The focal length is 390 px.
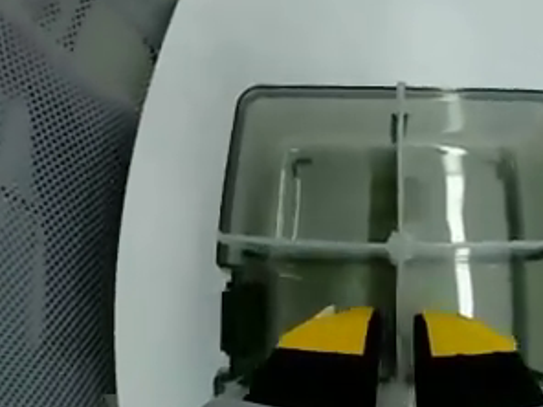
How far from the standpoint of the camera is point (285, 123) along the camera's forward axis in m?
0.146

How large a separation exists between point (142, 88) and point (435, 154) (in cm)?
18.0

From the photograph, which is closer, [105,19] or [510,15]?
[510,15]

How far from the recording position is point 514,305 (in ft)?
0.433

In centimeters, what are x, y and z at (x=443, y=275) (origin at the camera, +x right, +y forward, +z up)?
(6.7, 14.4, -3.1)

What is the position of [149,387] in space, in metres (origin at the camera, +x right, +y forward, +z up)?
(-0.066, 0.171, -0.090)

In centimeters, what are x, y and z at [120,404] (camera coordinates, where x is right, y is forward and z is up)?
(-8.7, 17.4, -10.5)

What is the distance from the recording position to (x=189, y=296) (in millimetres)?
174

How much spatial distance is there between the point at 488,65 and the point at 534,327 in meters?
0.126

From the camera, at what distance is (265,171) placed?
15.7 cm

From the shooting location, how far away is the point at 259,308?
14.9 centimetres

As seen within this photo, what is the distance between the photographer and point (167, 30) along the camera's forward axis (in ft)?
0.714

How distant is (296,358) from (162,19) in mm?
223

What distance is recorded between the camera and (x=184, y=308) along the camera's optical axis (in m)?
0.174

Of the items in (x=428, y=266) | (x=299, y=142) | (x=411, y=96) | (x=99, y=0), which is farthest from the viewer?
(x=99, y=0)

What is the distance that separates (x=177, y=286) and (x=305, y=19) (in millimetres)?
150

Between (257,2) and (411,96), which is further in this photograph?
(257,2)

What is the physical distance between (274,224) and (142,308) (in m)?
0.080

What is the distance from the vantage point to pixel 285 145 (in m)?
0.169

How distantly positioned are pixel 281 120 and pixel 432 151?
6.7 centimetres

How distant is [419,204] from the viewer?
15.3 centimetres

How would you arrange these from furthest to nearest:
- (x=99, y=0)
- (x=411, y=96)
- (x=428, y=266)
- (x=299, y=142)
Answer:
(x=99, y=0) → (x=299, y=142) → (x=428, y=266) → (x=411, y=96)

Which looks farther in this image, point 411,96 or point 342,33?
point 342,33
